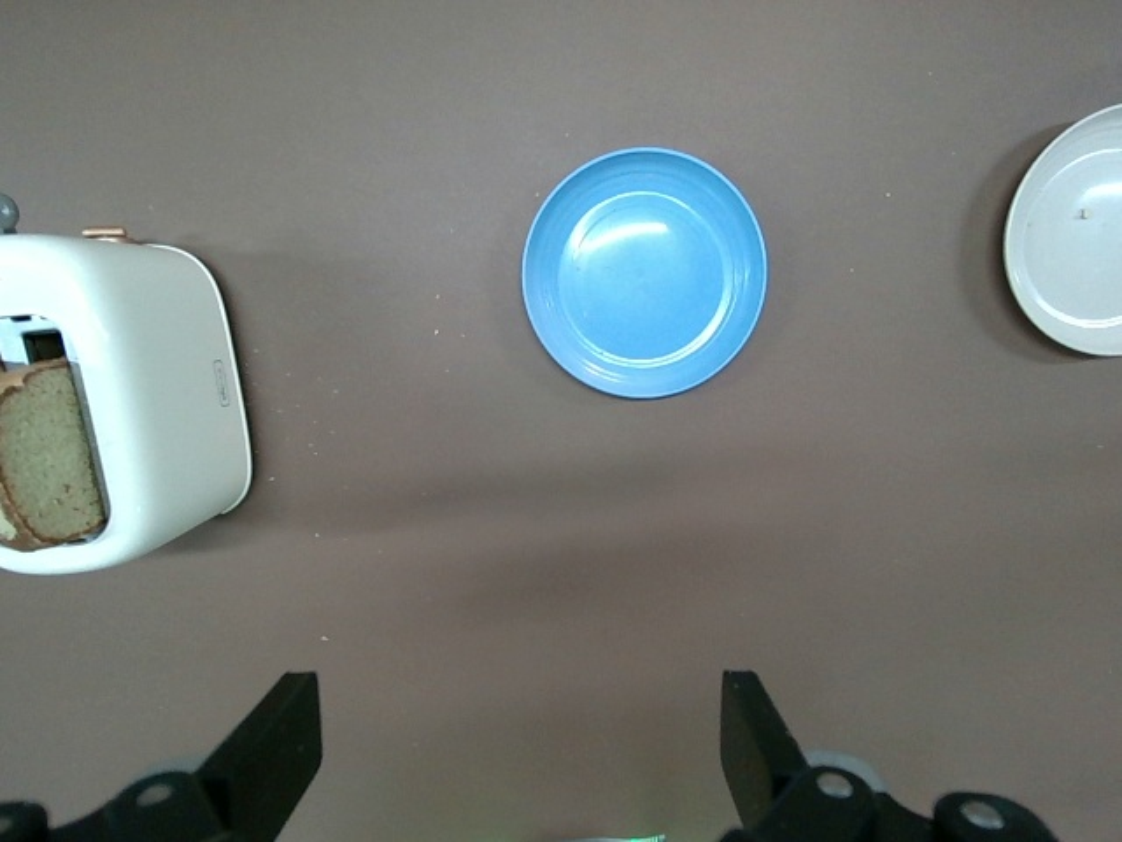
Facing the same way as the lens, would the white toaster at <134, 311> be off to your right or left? left
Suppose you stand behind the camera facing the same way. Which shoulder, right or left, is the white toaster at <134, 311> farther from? right
